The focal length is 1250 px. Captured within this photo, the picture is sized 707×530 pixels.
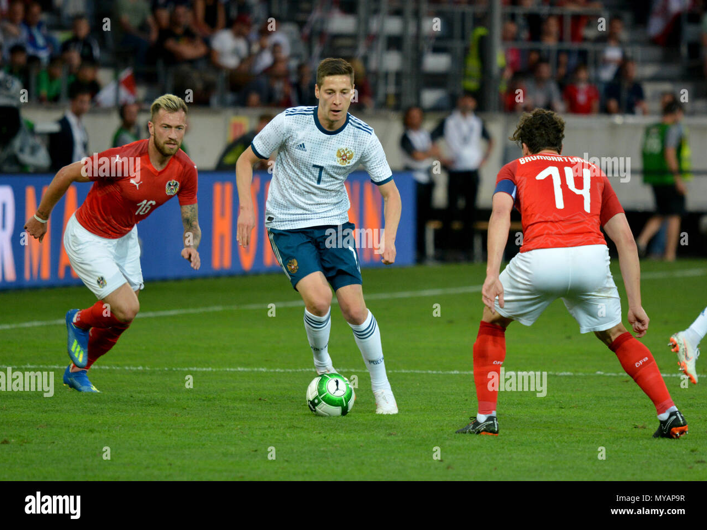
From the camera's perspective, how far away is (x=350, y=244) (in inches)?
305

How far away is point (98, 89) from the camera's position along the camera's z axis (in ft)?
60.0

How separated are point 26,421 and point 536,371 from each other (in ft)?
13.5

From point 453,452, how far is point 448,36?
62.6 feet

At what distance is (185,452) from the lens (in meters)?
6.32

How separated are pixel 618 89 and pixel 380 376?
18.0 metres

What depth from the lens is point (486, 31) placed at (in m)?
22.7

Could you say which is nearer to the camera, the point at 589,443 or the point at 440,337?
the point at 589,443

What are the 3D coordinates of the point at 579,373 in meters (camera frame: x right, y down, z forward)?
(1.74, 0.83, 9.62)

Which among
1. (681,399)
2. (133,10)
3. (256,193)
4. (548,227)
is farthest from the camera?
(133,10)

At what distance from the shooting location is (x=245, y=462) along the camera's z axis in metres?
6.10

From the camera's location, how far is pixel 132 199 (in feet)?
27.3

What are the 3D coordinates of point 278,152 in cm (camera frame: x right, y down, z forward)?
(-47, -71, 783)

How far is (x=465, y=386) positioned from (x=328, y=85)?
2.60 meters

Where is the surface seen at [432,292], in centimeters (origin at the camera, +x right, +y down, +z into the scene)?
(100, 35, 1591)

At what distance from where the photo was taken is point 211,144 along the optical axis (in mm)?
19721

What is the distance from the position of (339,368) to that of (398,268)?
31.2 feet

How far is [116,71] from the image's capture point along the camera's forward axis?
18629mm

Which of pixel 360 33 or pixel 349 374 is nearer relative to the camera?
pixel 349 374

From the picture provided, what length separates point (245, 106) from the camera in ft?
66.3

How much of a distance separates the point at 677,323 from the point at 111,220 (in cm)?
677

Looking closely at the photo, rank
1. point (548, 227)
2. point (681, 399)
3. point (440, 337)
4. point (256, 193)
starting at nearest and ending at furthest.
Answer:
point (548, 227) → point (681, 399) → point (440, 337) → point (256, 193)

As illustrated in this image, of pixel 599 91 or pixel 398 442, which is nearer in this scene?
pixel 398 442
